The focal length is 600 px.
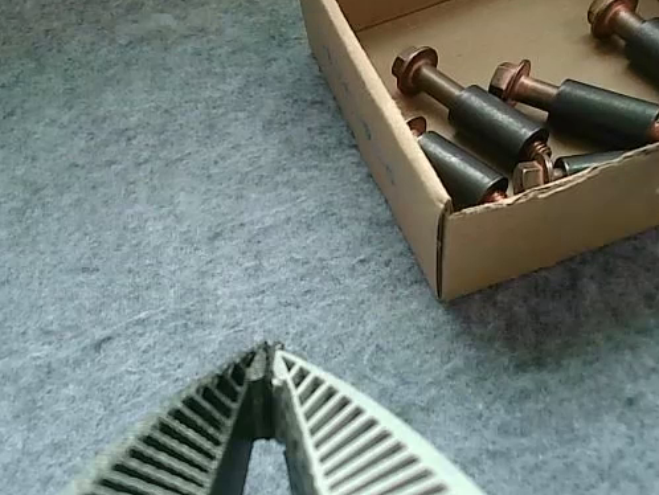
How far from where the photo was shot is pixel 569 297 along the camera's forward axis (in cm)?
19.4

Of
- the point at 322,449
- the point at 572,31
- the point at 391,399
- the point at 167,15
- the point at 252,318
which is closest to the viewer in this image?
the point at 322,449

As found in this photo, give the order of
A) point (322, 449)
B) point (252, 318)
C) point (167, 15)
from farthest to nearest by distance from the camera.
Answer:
1. point (167, 15)
2. point (252, 318)
3. point (322, 449)

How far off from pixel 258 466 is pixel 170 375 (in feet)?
0.151

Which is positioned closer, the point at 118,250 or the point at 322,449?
the point at 322,449

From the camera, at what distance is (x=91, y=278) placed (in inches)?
9.04

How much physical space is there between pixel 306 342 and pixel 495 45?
0.510 ft

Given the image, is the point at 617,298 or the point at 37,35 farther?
the point at 37,35

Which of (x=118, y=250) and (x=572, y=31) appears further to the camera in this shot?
(x=572, y=31)

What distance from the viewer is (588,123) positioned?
0.721ft

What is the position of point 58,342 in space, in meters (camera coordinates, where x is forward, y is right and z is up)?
(0.215, -0.099, -0.035)

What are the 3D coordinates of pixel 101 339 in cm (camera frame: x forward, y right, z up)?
(21.3, -8.3, -3.3)

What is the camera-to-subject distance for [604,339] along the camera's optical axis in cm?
18.4

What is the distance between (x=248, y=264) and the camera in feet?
0.728

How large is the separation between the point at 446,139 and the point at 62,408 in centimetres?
16.4

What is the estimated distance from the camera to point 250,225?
0.232m

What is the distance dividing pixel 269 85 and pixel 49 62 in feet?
0.428

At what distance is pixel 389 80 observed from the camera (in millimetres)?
262

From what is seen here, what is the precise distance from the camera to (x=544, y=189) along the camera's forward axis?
0.537 ft

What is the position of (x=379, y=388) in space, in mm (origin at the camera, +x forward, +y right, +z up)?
(186, 15, -44)

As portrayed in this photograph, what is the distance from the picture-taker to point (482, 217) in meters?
0.163

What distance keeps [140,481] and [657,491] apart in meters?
0.137

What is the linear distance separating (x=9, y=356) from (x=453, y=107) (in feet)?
0.624
